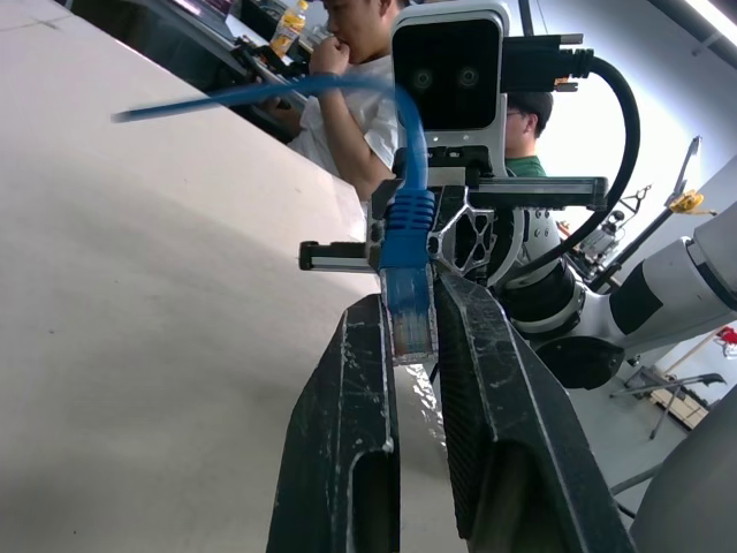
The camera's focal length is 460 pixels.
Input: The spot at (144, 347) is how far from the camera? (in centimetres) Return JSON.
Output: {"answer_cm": 21}
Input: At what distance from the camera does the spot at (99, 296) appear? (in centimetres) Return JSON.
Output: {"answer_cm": 22}
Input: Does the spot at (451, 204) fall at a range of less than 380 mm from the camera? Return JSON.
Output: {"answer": true}
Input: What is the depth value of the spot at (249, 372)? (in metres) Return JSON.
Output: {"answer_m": 0.24}
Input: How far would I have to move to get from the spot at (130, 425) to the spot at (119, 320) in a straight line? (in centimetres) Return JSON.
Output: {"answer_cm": 6}
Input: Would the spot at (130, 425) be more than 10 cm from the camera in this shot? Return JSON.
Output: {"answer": true}
